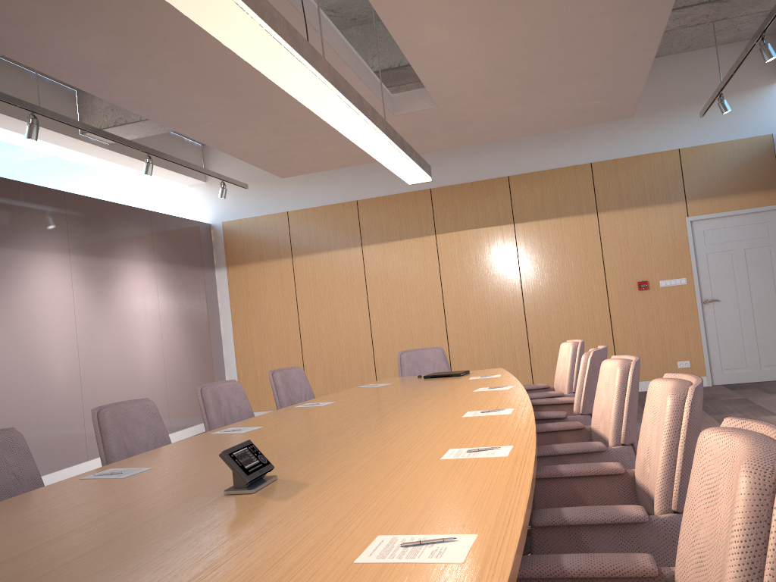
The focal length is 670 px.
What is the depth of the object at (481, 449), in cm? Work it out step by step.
Edge pixels: (465, 451), (500, 447)
Real size ≈ 12.2 cm
Size in the image = √((500 − 465)² + (451 − 447)²) = 35 px
Depth = focal length × real size / size in the image = 670 × 12.2 / 35 = 233.5 cm
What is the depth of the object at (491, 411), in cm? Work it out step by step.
Edge pixels: (480, 412), (506, 411)
Real size ≈ 12.9 cm
Size in the image = √((506 − 480)² + (412 − 411)²) = 26 px
Depth = focal length × real size / size in the image = 670 × 12.9 / 26 = 332.4 cm
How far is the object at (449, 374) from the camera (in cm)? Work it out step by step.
Edge pixels: (423, 375), (469, 372)
Real size ≈ 37.9 cm
Size in the image = √((469 − 423)² + (375 − 372)²) = 46 px
Depth = focal length × real size / size in the image = 670 × 37.9 / 46 = 552.0 cm
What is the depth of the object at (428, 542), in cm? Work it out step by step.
Edge pixels: (400, 544), (456, 539)
Real size ≈ 12.2 cm
Size in the image = √((456 − 400)² + (544 − 539)²) = 56 px
Depth = focal length × real size / size in the image = 670 × 12.2 / 56 = 146.0 cm
